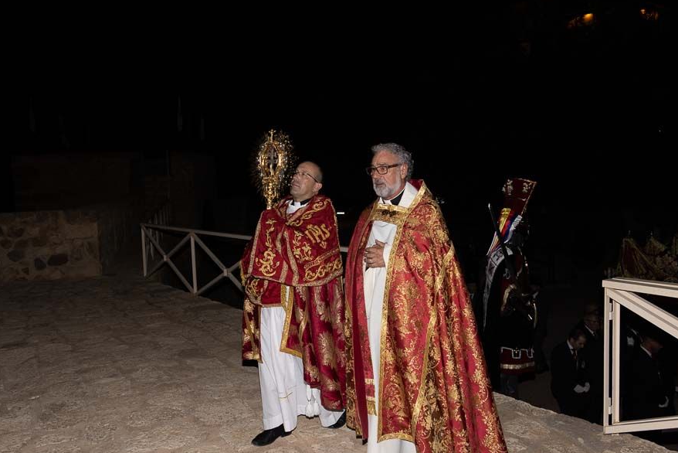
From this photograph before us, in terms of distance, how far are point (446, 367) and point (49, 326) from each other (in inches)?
218

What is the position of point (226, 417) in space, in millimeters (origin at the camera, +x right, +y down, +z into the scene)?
(-800, 1360, 4039)

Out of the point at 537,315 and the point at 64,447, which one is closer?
the point at 64,447

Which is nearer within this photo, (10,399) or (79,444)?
(79,444)

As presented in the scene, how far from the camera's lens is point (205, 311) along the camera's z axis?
7326 mm

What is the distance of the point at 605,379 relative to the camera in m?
3.73

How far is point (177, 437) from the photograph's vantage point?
371 cm

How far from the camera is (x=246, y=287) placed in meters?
3.65

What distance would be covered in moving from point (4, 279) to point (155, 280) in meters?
2.54

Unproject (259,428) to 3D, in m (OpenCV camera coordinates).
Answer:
(-0.54, 1.37, 3.85)

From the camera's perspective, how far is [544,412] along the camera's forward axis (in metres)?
4.01

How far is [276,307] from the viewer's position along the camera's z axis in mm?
3636

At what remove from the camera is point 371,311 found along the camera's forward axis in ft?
10.4

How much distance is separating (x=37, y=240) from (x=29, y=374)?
5.40 metres

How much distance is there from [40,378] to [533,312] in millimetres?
4501

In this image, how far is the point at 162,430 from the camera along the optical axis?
3834mm

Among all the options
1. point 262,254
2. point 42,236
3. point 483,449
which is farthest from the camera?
point 42,236

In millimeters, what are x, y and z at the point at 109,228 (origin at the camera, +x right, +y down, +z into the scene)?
(-4373, 43, 10812)

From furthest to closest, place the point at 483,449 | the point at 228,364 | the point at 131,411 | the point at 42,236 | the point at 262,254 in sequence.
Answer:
the point at 42,236
the point at 228,364
the point at 131,411
the point at 262,254
the point at 483,449

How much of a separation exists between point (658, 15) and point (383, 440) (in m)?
32.7

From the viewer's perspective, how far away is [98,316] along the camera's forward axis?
7.21 meters

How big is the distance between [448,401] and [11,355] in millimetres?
4720
